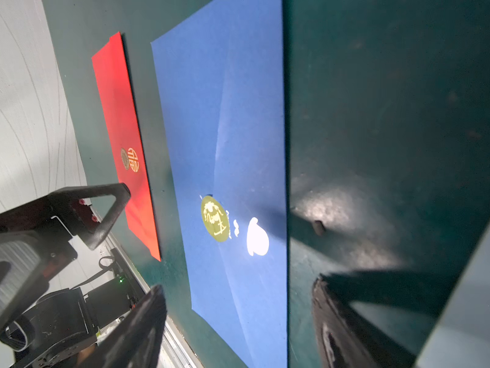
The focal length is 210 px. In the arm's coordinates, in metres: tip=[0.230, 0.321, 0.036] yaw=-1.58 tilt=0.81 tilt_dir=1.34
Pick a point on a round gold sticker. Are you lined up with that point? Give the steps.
Round gold sticker: at (214, 216)
Going straight down, the gripper lands at: (270, 269)
Gap right in the picture ≈ -0.047 m
Gap up in the picture ≈ 0.013 m
Picture right, in the arm's axes = (cos(yaw), sin(yaw)) = (cos(-1.58), sin(-1.58)) = (-0.009, -1.000)
Picture up, in the arm's axes = (-sin(yaw), cos(yaw)) = (1.000, -0.009)
Move = gap right × picture right + gap up × picture up = -0.047 × (-0.009, -1.000) + 0.013 × (1.000, -0.009) = (0.013, 0.047) m
Target = tip + move = (0.230, 0.321) + (0.013, 0.047) = (0.243, 0.368) m
Length of the move = √(0.013² + 0.047²) = 0.049 m
Lined up (within 0.02 m)? 0.049 ≥ 0.02, so no
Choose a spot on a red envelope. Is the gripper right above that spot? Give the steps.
Red envelope: at (112, 77)
Going straight down, the gripper lands at: (270, 269)
Gap right in the picture ≈ -0.208 m
Gap up in the picture ≈ 0.109 m
Picture right, in the arm's axes = (cos(yaw), sin(yaw)) = (cos(-1.58), sin(-1.58)) = (-0.009, -1.000)
Picture up, in the arm's axes = (-sin(yaw), cos(yaw)) = (1.000, -0.009)
Move = gap right × picture right + gap up × picture up = -0.208 × (-0.009, -1.000) + 0.109 × (1.000, -0.009) = (0.111, 0.207) m
Target = tip + move = (0.230, 0.321) + (0.111, 0.207) = (0.341, 0.528) m
Length of the move = √(0.111² + 0.207²) = 0.235 m
Lined up (within 0.02 m)? 0.235 ≥ 0.02, so no
